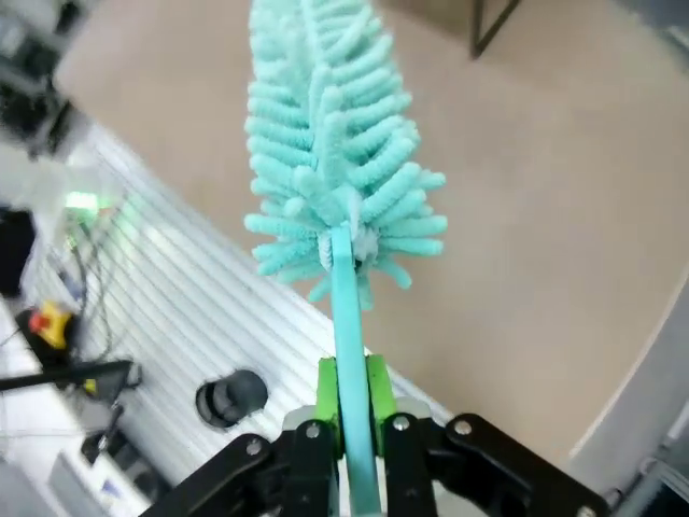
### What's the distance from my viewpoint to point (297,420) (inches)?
4.3 in

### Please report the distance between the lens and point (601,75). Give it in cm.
39.2 cm

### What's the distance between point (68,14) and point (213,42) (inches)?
95.6 in

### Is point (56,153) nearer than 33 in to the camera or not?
no

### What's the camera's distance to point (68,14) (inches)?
67.2 in

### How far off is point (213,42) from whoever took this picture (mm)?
525 mm

